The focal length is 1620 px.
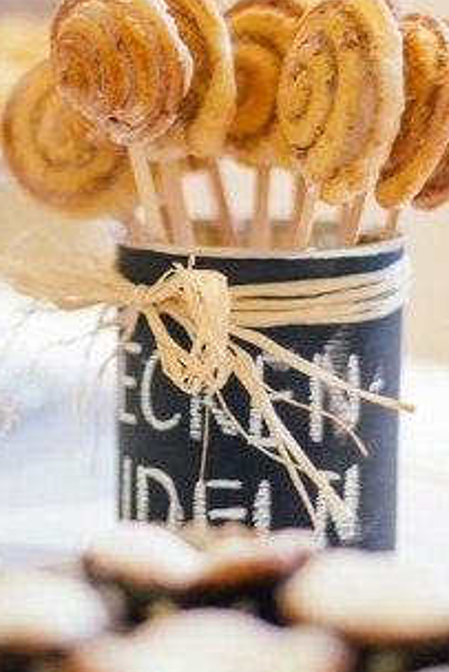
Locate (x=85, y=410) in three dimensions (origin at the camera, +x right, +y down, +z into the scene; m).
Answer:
(-0.11, 0.06, 1.25)

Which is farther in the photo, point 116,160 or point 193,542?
point 116,160

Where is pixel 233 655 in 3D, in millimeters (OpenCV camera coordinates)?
(3, 94, 482)

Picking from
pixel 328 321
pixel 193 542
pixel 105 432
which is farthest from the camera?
pixel 105 432

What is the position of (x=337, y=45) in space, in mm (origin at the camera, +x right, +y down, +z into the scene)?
(52, -133, 736)

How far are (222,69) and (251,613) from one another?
32 cm

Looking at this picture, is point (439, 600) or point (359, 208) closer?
point (439, 600)

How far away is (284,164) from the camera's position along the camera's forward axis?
2.85ft

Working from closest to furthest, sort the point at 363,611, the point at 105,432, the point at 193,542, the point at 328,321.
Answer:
1. the point at 363,611
2. the point at 193,542
3. the point at 328,321
4. the point at 105,432

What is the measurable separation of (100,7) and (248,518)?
10.0 inches

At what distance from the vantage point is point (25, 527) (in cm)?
97

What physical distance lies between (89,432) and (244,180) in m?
1.83

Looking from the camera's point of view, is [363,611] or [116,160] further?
[116,160]

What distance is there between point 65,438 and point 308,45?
1.68ft

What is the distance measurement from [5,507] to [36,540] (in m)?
0.08

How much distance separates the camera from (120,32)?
0.76 meters

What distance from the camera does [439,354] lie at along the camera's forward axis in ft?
10.6

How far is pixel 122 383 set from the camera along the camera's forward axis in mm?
821

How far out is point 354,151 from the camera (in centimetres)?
75

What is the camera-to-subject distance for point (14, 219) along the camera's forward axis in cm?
344

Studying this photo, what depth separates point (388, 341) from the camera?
814 millimetres

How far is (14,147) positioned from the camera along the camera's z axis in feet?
2.96

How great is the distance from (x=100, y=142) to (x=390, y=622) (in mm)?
432
